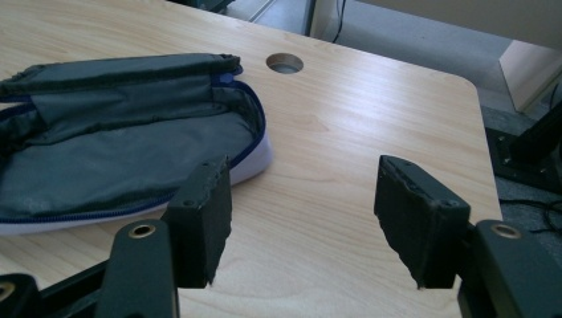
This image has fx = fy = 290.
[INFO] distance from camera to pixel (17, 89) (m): 0.241
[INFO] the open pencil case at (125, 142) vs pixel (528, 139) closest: open pencil case at (125, 142)
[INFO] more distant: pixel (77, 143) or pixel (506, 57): pixel (506, 57)
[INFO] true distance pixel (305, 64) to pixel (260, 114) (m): 0.165
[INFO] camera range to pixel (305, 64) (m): 0.382
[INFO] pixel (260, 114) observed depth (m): 0.252
